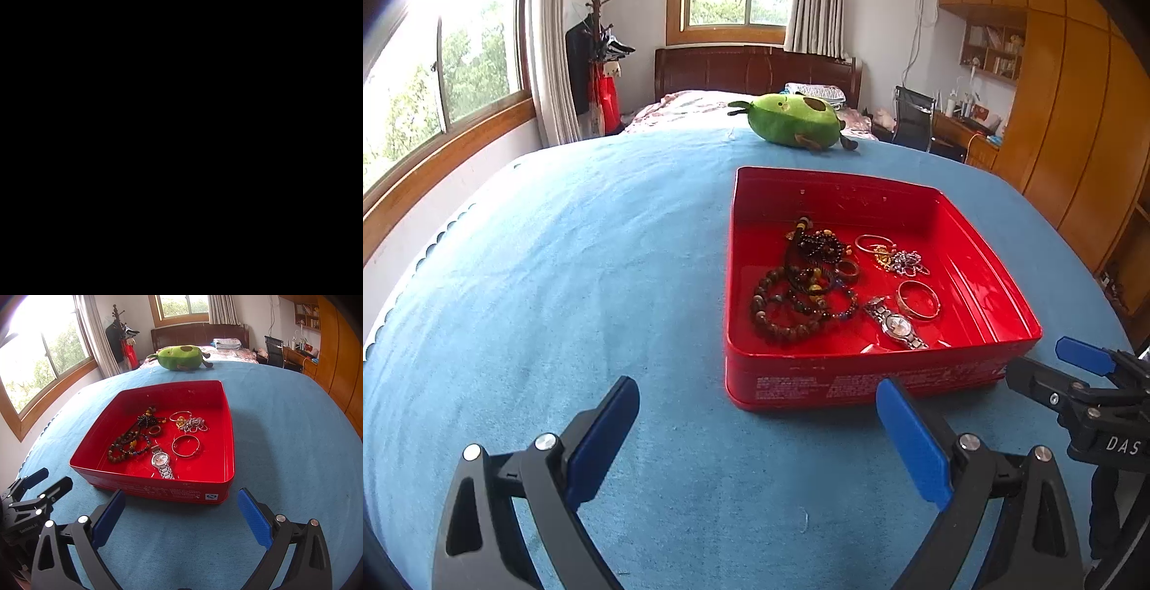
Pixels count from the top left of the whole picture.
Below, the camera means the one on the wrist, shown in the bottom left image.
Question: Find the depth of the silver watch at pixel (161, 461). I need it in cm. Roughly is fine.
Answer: Estimated at 23 centimetres.

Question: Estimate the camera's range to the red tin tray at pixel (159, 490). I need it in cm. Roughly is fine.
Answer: The camera is 16 centimetres from the red tin tray at pixel (159, 490).

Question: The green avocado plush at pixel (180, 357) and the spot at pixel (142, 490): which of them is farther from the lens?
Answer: My answer is the green avocado plush at pixel (180, 357).

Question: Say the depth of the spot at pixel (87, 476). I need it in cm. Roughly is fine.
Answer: That's 19 centimetres.

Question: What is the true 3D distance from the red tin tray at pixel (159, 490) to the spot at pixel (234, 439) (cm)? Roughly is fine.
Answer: Straight line: 16 centimetres.

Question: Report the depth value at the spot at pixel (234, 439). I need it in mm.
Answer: Its depth is about 242 millimetres.

